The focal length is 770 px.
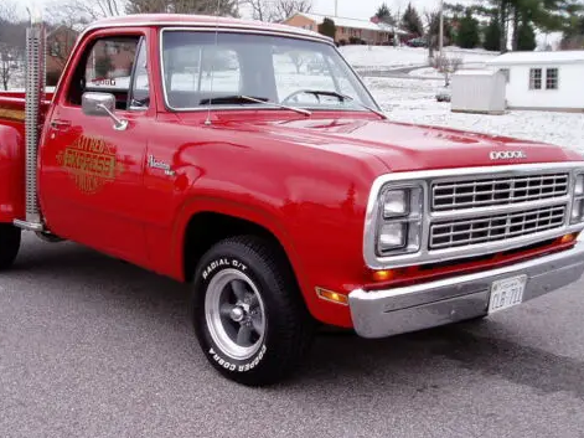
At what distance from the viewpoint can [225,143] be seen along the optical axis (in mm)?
3842

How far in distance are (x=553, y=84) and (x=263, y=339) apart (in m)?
33.4

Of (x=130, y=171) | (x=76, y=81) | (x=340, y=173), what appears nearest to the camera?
(x=340, y=173)

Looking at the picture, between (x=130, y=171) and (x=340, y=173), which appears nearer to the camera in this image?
(x=340, y=173)

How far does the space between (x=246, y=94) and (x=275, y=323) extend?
1612mm

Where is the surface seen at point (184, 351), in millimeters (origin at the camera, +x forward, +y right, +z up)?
(4412, -621, -764)

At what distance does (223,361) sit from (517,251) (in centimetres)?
164

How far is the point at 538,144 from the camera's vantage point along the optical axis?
4153 mm

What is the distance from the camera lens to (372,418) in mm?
3578

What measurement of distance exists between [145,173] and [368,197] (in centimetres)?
156

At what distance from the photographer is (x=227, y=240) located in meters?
3.92

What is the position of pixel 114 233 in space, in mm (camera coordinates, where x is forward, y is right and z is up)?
(4638, -1075, -90)

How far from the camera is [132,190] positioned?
172 inches

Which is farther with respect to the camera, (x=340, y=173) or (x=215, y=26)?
(x=215, y=26)

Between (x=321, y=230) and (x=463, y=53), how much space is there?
6635 cm

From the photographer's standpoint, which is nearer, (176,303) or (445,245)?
(445,245)

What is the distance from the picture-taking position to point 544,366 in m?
4.30

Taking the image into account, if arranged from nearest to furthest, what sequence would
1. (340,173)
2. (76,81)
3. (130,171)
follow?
(340,173) < (130,171) < (76,81)

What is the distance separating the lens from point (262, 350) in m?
3.76

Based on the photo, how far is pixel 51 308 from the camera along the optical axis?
5.16 meters

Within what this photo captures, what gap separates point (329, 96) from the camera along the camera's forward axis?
16.5ft

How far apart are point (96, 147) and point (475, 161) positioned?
7.56 ft

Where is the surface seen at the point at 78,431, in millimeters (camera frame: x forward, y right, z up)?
(3357, -935, -930)
